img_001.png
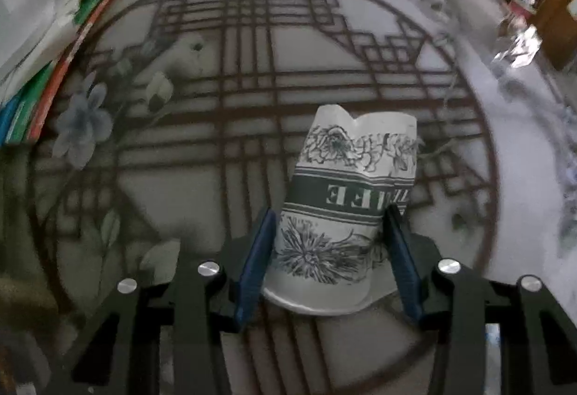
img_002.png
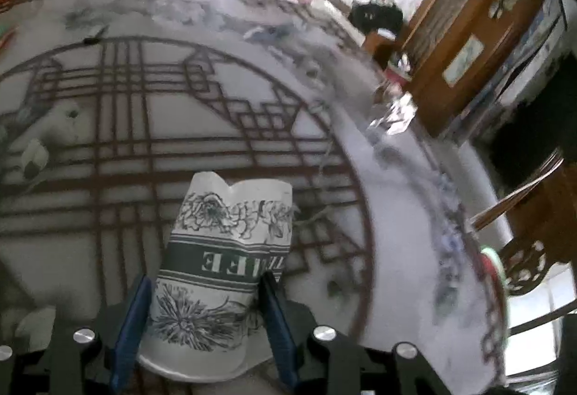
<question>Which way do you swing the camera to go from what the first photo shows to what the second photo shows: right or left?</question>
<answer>right</answer>
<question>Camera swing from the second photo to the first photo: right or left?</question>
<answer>left</answer>
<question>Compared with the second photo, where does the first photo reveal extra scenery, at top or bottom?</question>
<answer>bottom</answer>
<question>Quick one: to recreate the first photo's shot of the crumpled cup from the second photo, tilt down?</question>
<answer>yes</answer>
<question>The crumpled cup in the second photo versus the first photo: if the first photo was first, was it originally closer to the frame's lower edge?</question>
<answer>no</answer>
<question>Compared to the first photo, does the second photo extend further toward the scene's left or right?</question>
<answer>right</answer>
